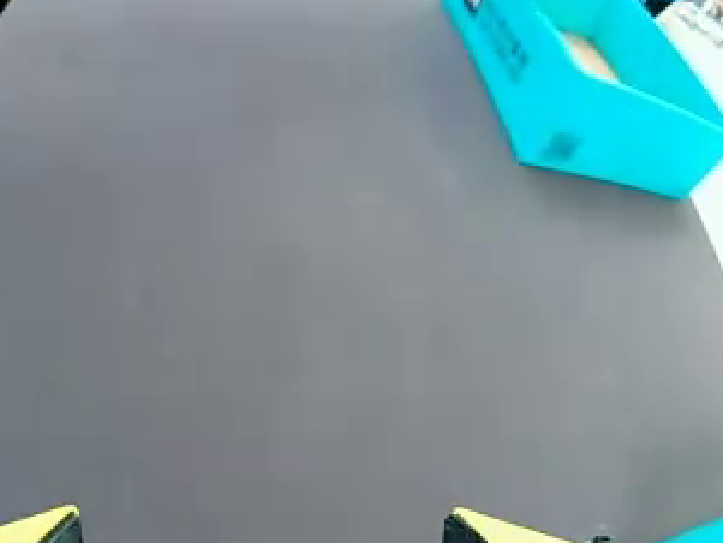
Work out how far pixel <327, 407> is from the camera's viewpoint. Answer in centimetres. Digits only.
35.3

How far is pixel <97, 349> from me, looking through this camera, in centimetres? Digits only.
33.0

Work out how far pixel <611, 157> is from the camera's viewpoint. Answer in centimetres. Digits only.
53.7

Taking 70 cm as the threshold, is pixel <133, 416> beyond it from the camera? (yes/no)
no

